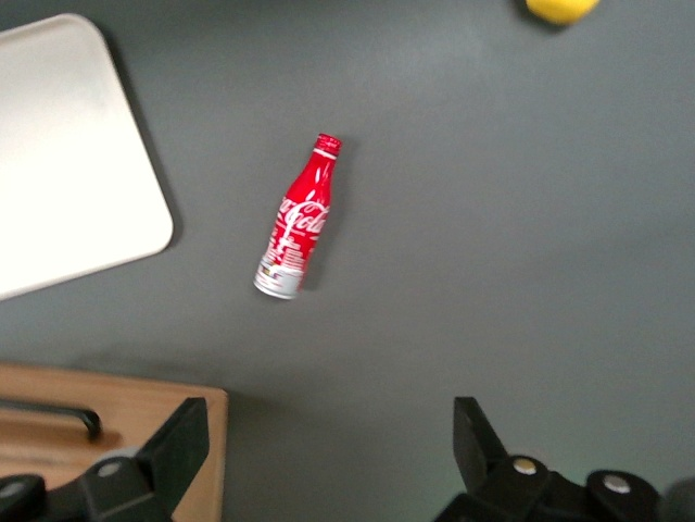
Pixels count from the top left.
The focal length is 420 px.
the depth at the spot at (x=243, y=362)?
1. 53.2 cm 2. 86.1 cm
1. 53.2 cm
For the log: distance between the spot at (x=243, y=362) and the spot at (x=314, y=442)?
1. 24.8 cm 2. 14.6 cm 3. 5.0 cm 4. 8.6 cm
2. 14.6 cm
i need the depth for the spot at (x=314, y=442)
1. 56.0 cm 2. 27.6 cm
1. 56.0 cm
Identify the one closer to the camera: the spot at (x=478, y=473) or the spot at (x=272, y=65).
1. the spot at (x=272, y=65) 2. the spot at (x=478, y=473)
2. the spot at (x=478, y=473)
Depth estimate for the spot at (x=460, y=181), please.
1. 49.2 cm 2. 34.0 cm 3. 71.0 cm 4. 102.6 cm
1. 49.2 cm
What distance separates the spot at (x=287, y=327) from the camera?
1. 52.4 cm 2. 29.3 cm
1. 52.4 cm
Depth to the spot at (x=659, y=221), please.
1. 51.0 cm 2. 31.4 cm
1. 51.0 cm
